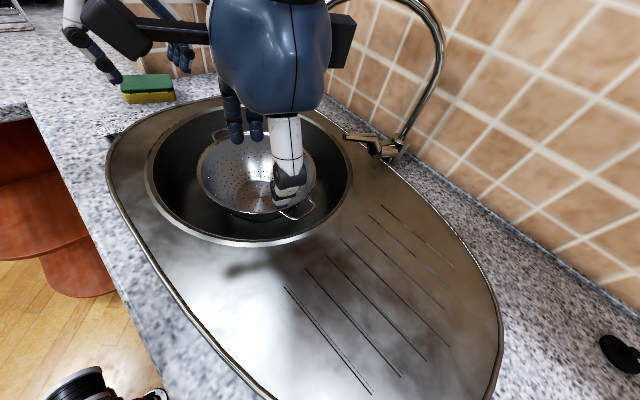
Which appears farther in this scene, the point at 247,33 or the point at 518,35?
the point at 518,35

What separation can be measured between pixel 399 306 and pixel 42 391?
1305 millimetres

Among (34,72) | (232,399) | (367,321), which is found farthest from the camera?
(34,72)

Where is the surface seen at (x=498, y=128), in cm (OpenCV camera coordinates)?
(32.5, -13.0, 41.8)

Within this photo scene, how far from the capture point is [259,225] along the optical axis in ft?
1.79

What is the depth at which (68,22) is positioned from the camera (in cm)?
26.8

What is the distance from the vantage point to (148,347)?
255mm

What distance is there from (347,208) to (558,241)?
404 mm

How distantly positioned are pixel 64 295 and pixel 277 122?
1436 millimetres

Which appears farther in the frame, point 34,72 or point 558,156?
point 34,72

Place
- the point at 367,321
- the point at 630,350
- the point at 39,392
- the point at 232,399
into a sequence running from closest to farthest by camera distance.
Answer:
the point at 232,399
the point at 367,321
the point at 630,350
the point at 39,392

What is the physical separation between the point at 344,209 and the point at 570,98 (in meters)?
0.38

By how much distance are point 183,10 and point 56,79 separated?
1.020ft

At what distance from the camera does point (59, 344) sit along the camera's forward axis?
893 millimetres

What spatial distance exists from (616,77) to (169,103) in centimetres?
76.5

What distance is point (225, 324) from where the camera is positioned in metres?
0.28

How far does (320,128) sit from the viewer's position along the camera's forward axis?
1.861ft

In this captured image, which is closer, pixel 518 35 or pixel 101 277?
pixel 518 35

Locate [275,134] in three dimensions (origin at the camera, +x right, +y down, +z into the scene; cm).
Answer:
(-3.1, -4.6, 16.1)

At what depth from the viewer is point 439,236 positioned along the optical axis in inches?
16.88

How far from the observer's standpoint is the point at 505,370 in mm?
309

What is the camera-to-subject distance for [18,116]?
0.45 metres

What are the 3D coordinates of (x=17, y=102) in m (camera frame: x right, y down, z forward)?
(-0.577, -0.186, 0.437)
